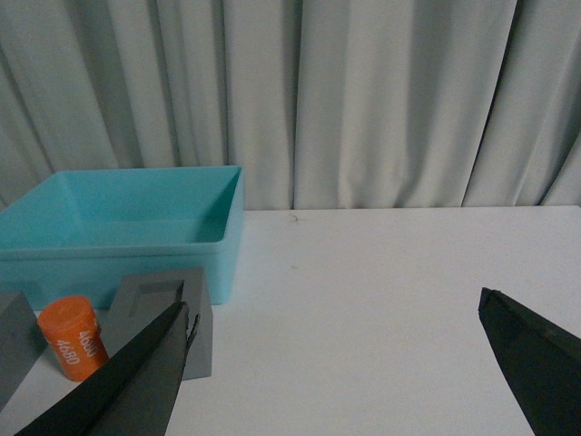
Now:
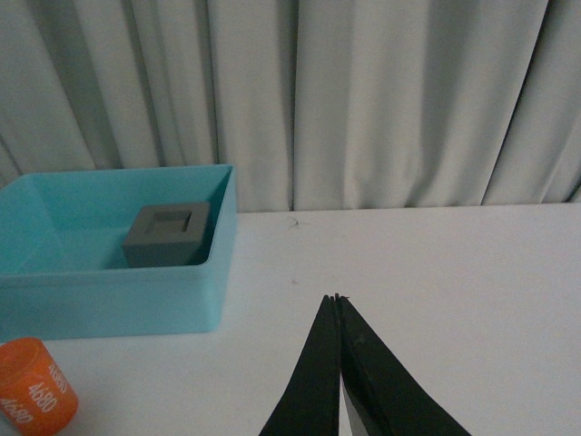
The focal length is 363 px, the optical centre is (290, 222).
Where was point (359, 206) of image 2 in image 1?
[352, 206]
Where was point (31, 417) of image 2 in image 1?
[78, 359]
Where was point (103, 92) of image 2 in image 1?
[132, 101]
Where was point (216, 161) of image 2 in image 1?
[226, 163]
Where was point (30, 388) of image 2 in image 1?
[80, 333]
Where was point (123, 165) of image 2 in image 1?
[145, 166]
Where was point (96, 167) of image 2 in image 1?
[120, 167]
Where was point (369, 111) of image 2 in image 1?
[361, 121]
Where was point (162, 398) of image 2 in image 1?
hidden
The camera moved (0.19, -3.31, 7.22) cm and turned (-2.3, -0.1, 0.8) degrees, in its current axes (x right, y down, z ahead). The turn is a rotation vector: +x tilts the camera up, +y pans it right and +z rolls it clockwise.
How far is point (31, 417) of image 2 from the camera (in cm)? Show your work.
Match in image 1: (78, 359)
Lens distortion: small
With the camera's turn undone = (78, 359) rotated by (2.3, 0.1, -0.8) degrees = (84, 345)
Disparity in y = 345 - 417 = -72 px
Pixels from centre = 345 - 222 = 123 px
Depth = (focal length * move down - pixels from centre * move ahead) / disparity = (363 * (-3.31) - 123 * 7.22) / (-72) = (-1201.53 - 888.06) / (-72) = -2089.59 / (-72) = 29.0 cm
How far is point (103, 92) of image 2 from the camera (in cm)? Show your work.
Match in image 1: (132, 101)
Lens distortion: small
With the camera's turn undone = (132, 101) rotated by (2.3, 0.1, -0.8) degrees = (129, 87)
Disparity in x = 129 - 103 = 26 px
Pixels from centre = 129 - 290 = -161 px
Depth = (focal length * move right - pixels from centre * move ahead) / disparity = (363 * 0.19 - (-161) * 7.22) / 26 = (68.97 - (-1162.42)) / 26 = 1231.39 / 26 = 47.4 cm
